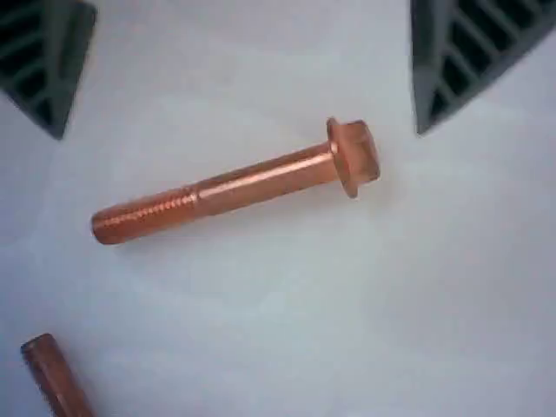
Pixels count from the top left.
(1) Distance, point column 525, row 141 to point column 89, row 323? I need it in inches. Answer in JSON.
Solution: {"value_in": 10.2}
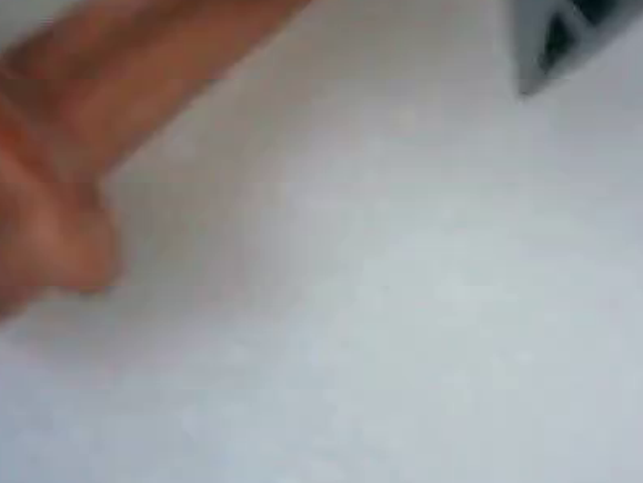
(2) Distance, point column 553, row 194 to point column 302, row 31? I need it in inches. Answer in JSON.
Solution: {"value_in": 2.4}
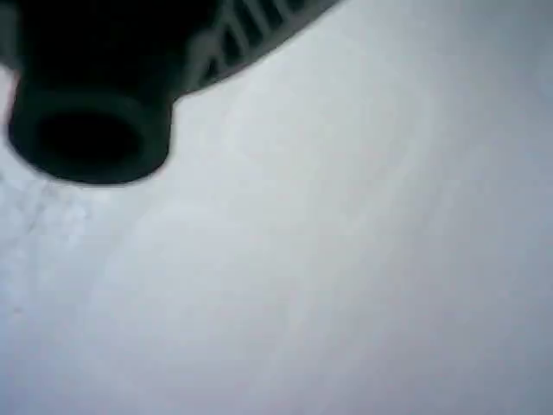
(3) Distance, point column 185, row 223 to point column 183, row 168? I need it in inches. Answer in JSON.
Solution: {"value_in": 1.4}
